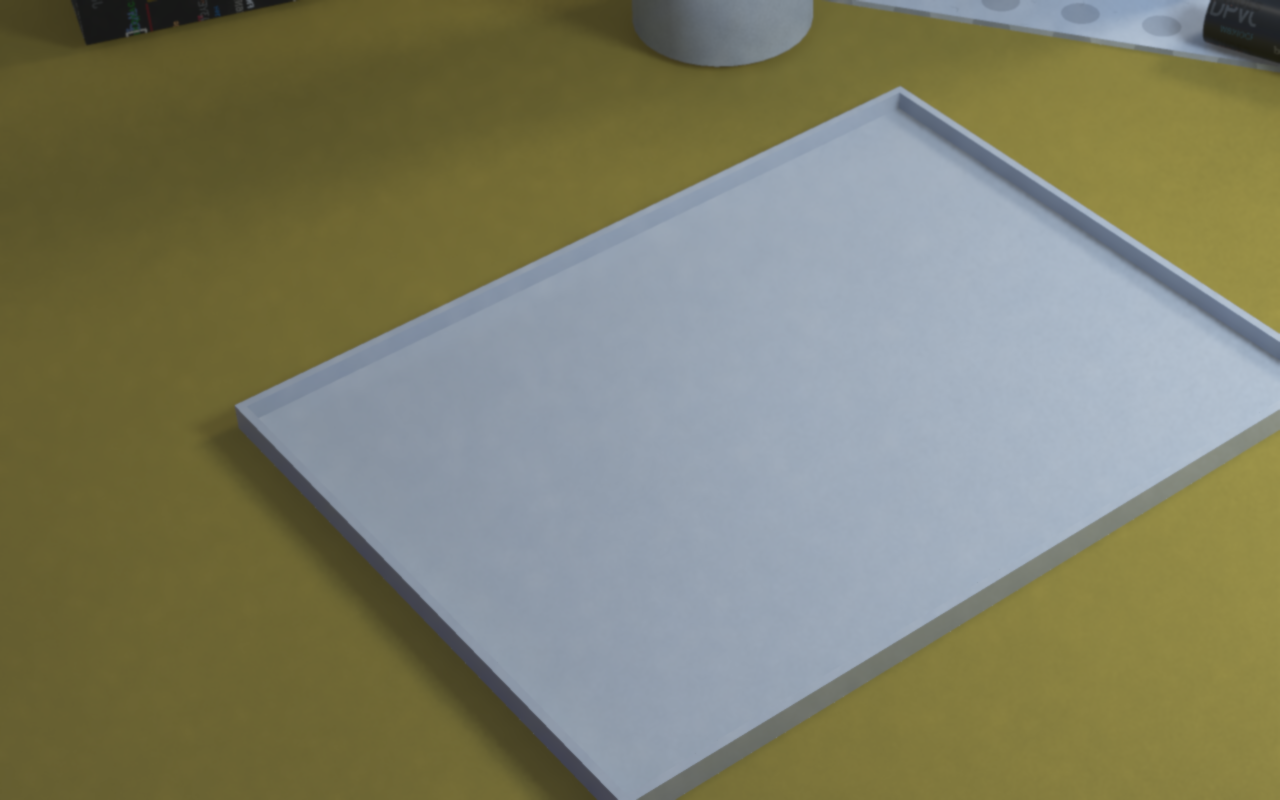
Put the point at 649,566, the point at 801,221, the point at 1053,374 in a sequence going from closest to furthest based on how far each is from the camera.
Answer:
the point at 649,566 → the point at 1053,374 → the point at 801,221

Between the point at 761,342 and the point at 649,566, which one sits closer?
the point at 649,566

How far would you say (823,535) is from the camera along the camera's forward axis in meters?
0.812

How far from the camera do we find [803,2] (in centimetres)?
102.4

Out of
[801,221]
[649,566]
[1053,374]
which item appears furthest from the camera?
[801,221]

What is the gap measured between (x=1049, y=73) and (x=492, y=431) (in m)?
0.305

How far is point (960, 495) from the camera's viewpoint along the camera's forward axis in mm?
824

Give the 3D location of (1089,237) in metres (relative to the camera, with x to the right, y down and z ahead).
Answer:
(0.167, -0.060, 0.926)

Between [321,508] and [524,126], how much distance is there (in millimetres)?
230

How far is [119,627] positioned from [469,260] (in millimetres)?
212

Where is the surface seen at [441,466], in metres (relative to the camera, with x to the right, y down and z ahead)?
(-0.067, 0.023, 0.844)

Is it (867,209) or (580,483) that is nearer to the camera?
(580,483)

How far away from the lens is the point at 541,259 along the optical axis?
0.916 m

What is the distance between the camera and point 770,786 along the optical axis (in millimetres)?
738

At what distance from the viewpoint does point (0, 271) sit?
3.080 ft

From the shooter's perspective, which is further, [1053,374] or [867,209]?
[867,209]

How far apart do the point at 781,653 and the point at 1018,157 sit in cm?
28.2

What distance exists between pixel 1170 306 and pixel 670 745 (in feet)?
0.889

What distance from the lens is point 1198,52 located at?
1016mm

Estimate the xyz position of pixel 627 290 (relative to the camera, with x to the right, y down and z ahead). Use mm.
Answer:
(-5, -40, 912)

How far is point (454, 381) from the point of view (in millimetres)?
877

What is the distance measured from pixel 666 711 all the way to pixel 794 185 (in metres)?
0.272

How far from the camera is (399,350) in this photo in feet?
2.923
